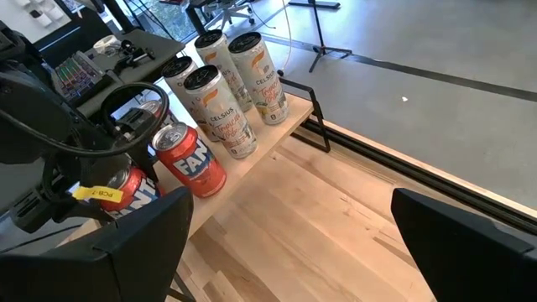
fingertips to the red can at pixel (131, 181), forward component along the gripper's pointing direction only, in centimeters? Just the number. 21.6
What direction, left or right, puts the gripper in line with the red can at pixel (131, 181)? left
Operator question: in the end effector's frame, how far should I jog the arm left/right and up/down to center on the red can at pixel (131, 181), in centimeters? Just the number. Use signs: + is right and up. -19.4, -10.2
